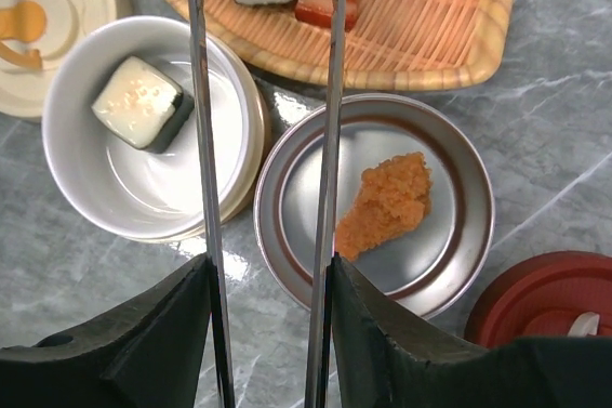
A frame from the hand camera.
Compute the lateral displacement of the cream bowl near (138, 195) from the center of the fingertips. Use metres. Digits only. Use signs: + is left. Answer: 0.082
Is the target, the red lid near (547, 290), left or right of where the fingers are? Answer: right
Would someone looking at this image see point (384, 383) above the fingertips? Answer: no
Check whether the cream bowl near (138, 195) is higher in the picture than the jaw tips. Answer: yes
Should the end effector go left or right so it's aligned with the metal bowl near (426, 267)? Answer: right
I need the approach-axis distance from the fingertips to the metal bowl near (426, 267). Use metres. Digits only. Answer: 0.048
